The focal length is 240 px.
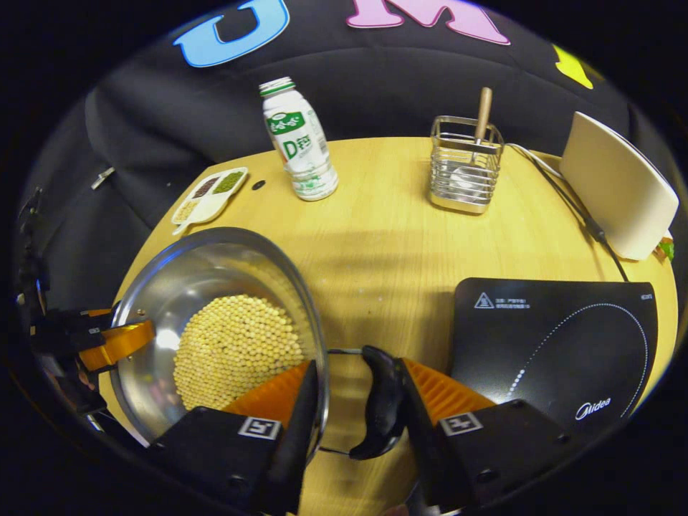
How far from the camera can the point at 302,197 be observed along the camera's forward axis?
13.29 inches

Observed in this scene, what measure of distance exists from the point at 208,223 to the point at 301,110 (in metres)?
0.284

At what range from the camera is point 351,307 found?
0.219 m

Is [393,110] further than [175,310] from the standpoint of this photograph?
Yes

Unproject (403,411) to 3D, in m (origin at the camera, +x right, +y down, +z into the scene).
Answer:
(0.030, 0.088, 0.090)

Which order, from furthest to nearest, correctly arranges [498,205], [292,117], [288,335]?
[498,205] → [292,117] → [288,335]

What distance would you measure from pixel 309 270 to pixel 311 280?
0.015 metres

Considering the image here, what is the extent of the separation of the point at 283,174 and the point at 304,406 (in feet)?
1.444

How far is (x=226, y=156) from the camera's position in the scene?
556mm

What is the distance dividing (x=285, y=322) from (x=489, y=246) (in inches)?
9.17

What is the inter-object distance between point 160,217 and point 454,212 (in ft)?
2.923

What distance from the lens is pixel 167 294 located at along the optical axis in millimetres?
205

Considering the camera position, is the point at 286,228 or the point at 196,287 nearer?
the point at 196,287

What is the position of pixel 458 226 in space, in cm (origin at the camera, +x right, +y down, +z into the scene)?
(13.7, -4.4, 25.1)

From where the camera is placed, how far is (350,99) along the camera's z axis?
453 millimetres

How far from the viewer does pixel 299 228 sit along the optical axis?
307 millimetres

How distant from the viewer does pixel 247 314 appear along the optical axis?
20.7 cm

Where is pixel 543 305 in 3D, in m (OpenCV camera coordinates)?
(0.147, 0.039, 0.120)

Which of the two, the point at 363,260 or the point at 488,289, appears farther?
the point at 363,260

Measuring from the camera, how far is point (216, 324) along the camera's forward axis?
0.208 metres

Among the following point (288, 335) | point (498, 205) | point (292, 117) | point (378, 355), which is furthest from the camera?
point (498, 205)

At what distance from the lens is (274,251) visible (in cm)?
16.3

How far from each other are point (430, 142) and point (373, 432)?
506 mm
